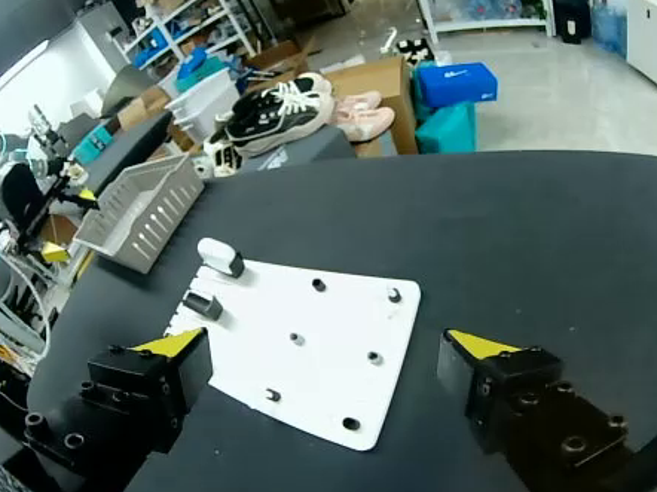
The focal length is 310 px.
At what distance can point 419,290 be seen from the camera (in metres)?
0.276

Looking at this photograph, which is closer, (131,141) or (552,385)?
(552,385)

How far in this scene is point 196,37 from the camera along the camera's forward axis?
3.040 m

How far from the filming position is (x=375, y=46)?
8.575 feet

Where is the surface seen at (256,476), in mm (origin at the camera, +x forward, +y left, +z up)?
(228, 65, -215)

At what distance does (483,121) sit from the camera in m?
1.496

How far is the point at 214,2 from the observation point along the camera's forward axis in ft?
8.542

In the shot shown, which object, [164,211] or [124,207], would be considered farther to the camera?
[124,207]

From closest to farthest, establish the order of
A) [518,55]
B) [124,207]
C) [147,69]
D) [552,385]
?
[552,385], [124,207], [518,55], [147,69]

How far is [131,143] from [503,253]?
1.615 metres

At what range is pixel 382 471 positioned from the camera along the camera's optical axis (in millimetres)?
199

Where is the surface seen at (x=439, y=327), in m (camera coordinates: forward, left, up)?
(0.256, -0.096, -0.073)

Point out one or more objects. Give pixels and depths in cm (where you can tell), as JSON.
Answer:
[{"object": "grey slatted box", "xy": [140, 211]}, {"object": "board", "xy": [303, 351], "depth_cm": 28.5}]

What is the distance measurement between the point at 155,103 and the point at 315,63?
1.745 m

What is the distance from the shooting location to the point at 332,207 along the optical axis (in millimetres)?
401

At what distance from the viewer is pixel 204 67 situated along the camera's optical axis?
2246 mm

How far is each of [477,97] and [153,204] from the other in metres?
1.247

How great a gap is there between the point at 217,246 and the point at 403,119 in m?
0.931
